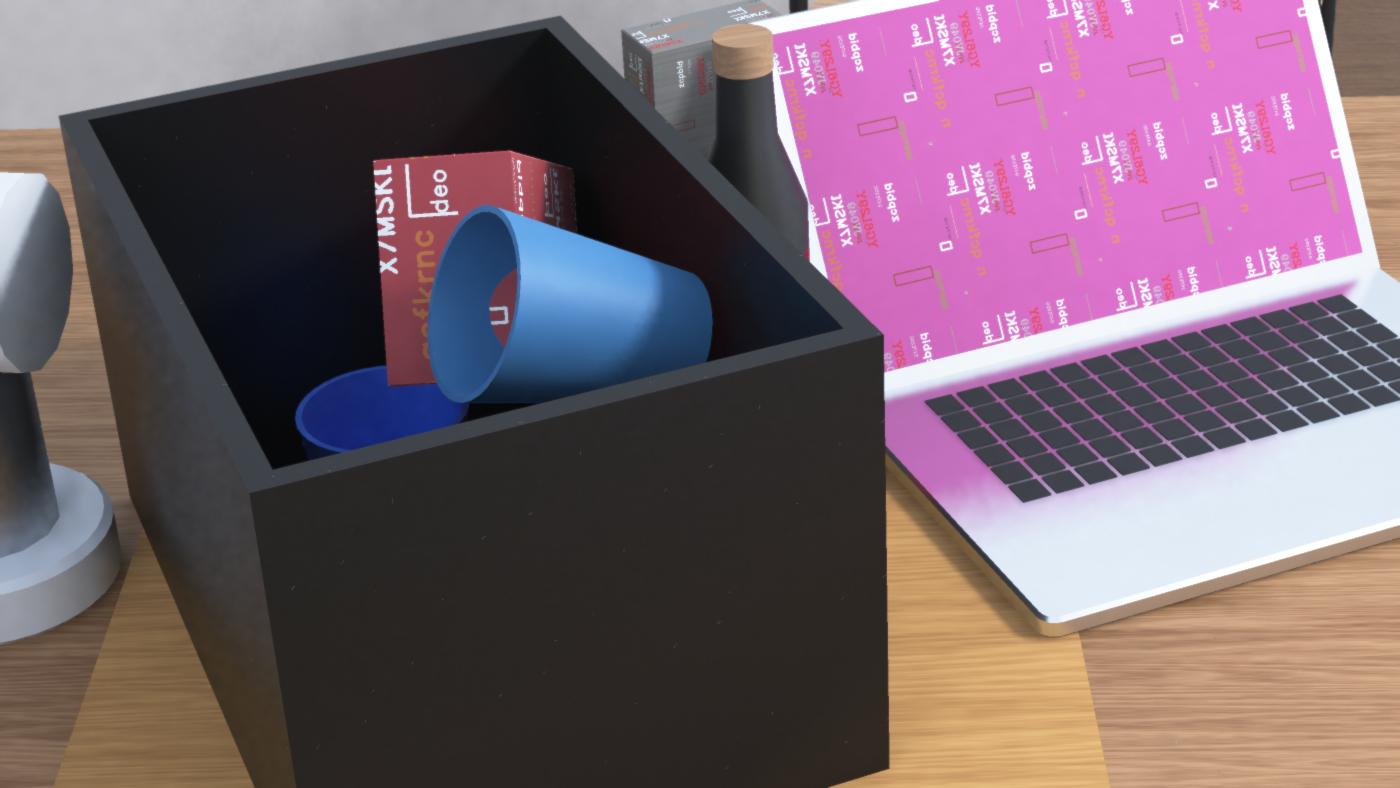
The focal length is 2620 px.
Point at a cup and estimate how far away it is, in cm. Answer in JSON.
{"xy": [560, 313], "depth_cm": 111.3}
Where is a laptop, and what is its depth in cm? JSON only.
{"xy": [1106, 285], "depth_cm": 145.9}
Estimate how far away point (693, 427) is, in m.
1.030
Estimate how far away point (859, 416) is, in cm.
106.0
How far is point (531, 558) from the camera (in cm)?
102.9
